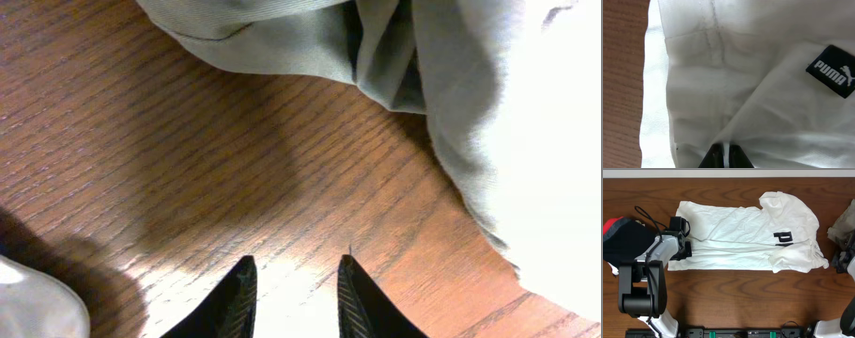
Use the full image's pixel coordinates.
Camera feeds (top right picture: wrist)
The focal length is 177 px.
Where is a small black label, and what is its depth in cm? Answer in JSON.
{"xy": [838, 70], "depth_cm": 8.0}
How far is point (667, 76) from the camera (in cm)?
9.1
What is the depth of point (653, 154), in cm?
10.5
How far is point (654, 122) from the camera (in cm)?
9.9
